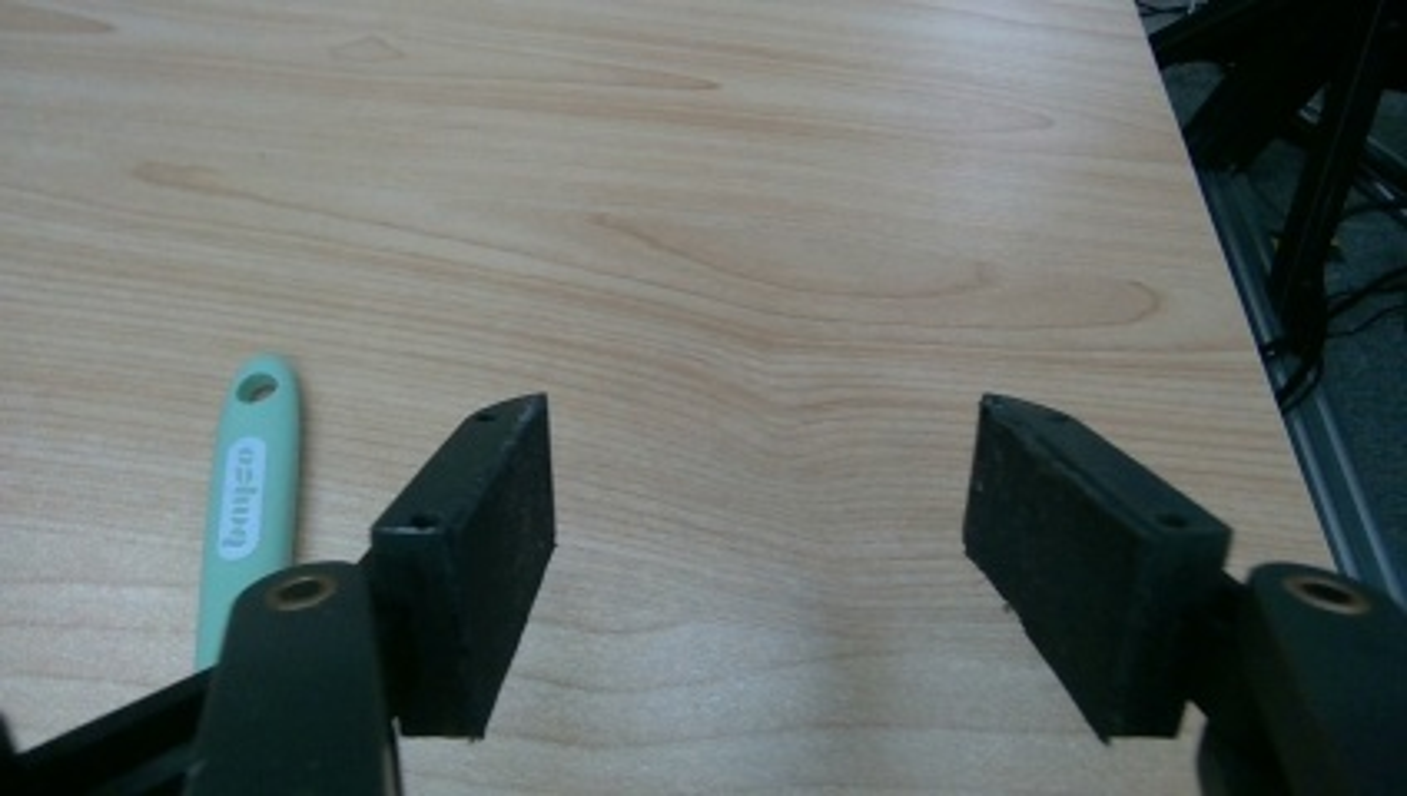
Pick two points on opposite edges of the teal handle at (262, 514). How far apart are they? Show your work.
Actual size ≈ 1.5 cm
Edges: (207, 509), (293, 517)
Apparent size = sqrt((293 - 207)^2 + (517 - 509)^2) = 86 px
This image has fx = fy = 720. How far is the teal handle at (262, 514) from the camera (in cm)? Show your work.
Depth = focal length * actual size / apparent size = 720 * 1.5 / 86 = 12.6 cm
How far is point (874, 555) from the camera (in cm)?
13.8
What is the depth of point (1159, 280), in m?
0.177
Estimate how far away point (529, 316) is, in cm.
16.3
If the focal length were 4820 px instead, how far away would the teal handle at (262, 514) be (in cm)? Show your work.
Depth = focal length * actual size / apparent size = 4820 * 1.5 / 86 = 84.1 cm
